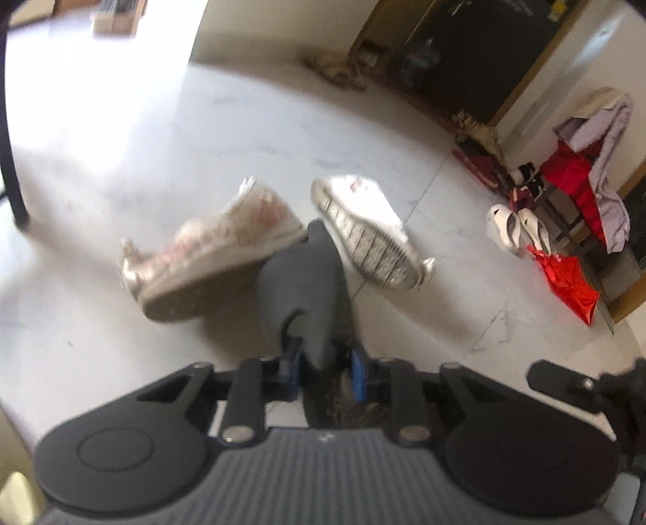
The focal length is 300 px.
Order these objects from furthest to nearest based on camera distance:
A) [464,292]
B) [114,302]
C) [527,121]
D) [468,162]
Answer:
[527,121] > [468,162] > [464,292] > [114,302]

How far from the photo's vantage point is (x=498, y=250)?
0.759 metres

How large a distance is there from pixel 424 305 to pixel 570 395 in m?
0.334

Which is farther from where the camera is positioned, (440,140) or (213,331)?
(440,140)

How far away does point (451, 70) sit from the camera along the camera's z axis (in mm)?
1826

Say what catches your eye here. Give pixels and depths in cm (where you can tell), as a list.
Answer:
- red bag [565, 283]: 83.6 cm
- dark grey slipper [307, 283]
- black chair leg [12, 170]

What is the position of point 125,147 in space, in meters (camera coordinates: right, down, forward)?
(-0.316, -0.202, 0.369)

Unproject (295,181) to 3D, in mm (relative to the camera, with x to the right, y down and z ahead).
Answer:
(-50, -160, 498)

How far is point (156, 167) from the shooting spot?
37.5cm

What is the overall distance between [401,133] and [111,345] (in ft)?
3.554

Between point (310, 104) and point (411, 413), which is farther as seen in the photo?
point (310, 104)

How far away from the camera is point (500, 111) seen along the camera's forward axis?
5.917 feet

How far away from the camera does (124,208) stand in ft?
1.018

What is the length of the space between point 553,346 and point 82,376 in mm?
933

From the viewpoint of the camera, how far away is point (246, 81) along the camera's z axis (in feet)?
2.325

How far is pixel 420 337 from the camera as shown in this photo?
0.404 m

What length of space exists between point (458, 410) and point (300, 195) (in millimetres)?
449

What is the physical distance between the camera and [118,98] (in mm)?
437
